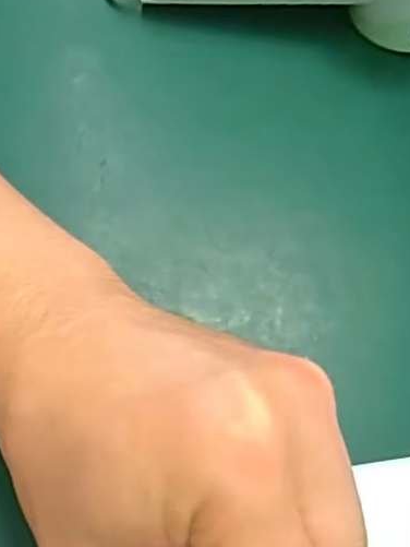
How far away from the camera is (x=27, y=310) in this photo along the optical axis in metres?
0.180

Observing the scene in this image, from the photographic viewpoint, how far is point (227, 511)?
0.141 m

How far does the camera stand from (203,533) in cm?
14.4

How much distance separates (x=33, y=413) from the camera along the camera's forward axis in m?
0.165

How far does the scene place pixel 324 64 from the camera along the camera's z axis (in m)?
0.356

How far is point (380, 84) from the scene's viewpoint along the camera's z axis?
356 mm

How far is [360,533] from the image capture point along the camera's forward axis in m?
0.168

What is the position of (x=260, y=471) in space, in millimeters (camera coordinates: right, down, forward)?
(11, 41, 142)

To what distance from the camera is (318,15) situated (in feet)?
1.184

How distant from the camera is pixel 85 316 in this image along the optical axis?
182mm
